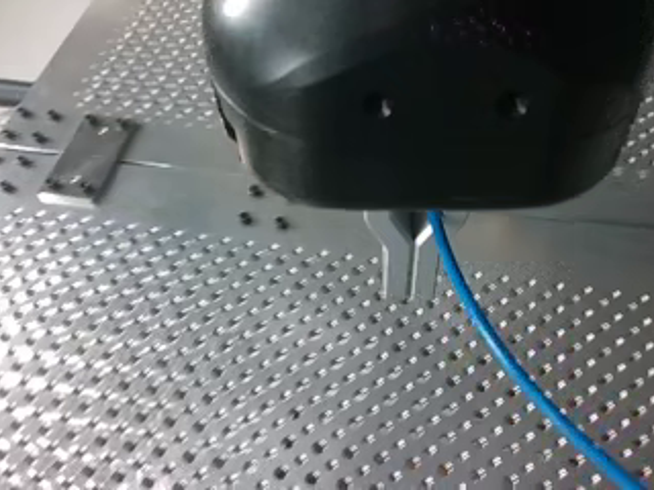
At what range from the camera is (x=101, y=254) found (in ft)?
1.643

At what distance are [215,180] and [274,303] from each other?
0.450ft

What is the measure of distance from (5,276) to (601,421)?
446mm

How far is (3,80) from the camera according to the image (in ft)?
2.231

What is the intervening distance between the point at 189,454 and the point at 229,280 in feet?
0.435

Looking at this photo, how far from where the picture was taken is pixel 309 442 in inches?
15.65

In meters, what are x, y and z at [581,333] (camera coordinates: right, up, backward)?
(0.179, -0.063, -0.428)

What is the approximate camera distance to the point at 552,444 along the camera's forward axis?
38.5 centimetres

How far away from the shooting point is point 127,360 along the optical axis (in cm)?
44.3

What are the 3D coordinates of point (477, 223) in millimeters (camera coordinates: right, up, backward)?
(120, 17, -492)

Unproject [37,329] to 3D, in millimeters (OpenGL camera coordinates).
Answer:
(-209, -62, -463)

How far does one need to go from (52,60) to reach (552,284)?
1.740 feet

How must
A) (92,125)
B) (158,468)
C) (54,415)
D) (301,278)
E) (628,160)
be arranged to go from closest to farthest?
1. (158,468)
2. (54,415)
3. (301,278)
4. (628,160)
5. (92,125)

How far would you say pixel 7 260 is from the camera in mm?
503

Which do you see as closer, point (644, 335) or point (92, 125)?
point (644, 335)

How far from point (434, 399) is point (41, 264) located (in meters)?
0.318

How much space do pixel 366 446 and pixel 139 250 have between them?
23.9 centimetres

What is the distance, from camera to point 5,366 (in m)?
0.446

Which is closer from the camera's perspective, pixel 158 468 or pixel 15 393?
pixel 158 468

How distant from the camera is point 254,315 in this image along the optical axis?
1.500 ft

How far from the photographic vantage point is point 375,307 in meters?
0.453

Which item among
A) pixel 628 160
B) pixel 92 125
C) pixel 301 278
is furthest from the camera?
pixel 92 125
